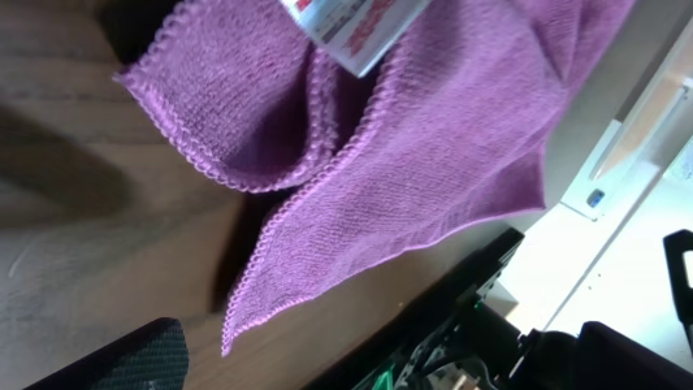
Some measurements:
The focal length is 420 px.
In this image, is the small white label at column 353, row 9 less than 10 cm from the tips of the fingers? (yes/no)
yes
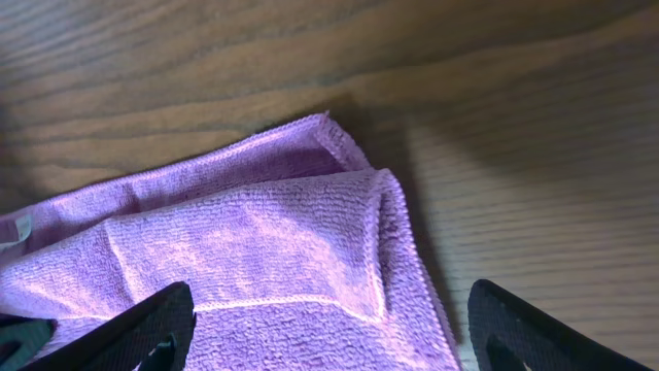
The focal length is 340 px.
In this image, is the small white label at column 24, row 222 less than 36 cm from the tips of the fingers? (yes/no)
yes
